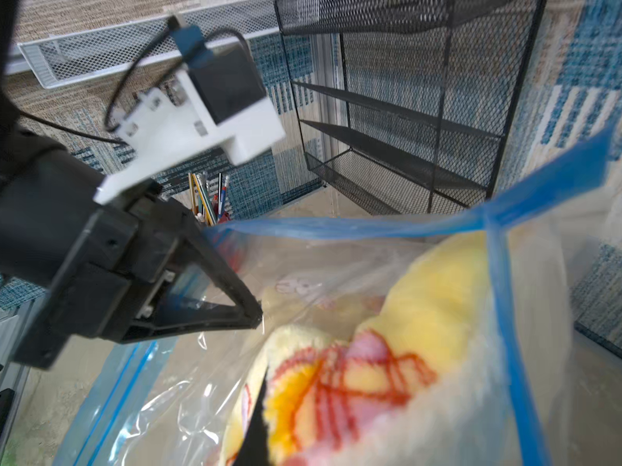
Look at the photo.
the depth at pixel x=296, y=82? (Unit: centimeters)
58.7cm
Along the viewing direction, how far away is pixel x=283, y=29? (Unit: centimeters)
42.7cm
what depth is pixel x=158, y=328 at
(Unit: centimeters)
13.4cm
Guess how far pixel x=399, y=96 is from the lens. (Unit: centimeters)
48.3cm
Tell me how far it is between pixel x=296, y=82 and pixel x=283, y=29. (Unit: centimeters)
16.0cm
Checking: how far is pixel x=14, y=391 from my camera right now? (Unit: centimeters)
37.8cm
Work out how far pixel x=204, y=134 is from the camera's viewpoint. (Unit: centimeters)
12.4cm
